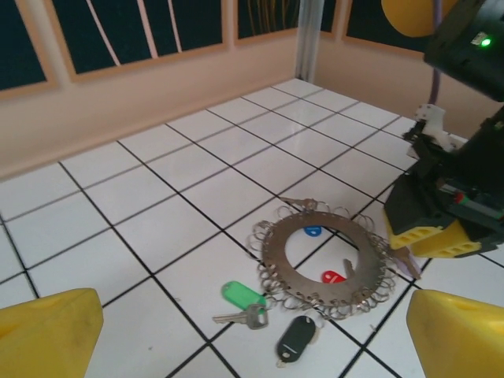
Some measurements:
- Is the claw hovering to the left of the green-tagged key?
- no
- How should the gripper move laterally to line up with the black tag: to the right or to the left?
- right
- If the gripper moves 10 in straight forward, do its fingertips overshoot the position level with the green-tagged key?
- yes
